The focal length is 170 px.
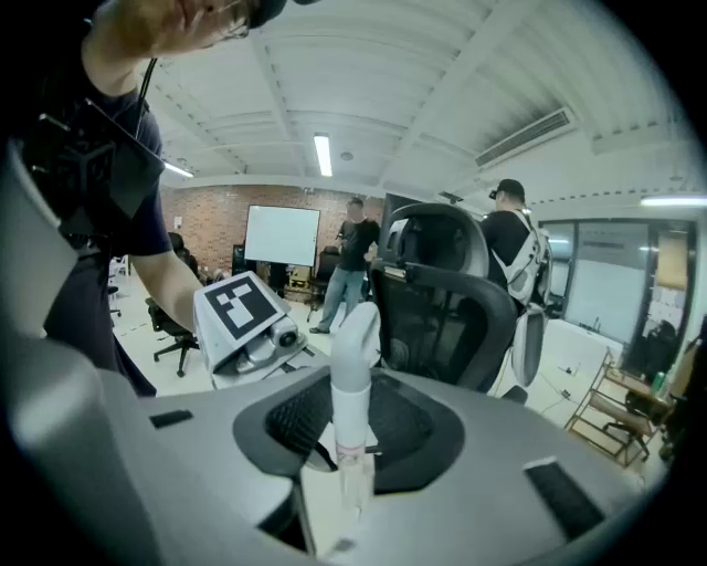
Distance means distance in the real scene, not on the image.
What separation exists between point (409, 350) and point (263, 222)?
9.263ft

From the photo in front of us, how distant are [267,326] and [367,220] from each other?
1.903m

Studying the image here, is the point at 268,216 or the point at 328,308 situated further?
the point at 268,216

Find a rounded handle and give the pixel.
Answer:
(354, 343)

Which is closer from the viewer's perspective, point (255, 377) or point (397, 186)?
point (255, 377)

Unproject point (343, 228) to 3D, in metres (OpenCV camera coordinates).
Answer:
(-0.108, -0.634, 1.961)

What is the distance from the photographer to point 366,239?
74.13 inches

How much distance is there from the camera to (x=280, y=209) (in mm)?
2464

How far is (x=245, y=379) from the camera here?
124mm

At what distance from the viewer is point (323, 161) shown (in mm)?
2288

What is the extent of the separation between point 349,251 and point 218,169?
4.353m

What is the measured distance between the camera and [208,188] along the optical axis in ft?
10.609

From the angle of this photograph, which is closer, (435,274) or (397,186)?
(435,274)

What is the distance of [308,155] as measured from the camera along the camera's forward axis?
274.8cm

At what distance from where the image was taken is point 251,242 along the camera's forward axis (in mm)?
2514

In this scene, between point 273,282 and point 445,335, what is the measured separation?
305.5 cm

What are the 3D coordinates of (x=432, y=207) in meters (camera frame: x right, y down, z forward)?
(0.173, -0.158, 0.322)

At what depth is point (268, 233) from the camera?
2514mm
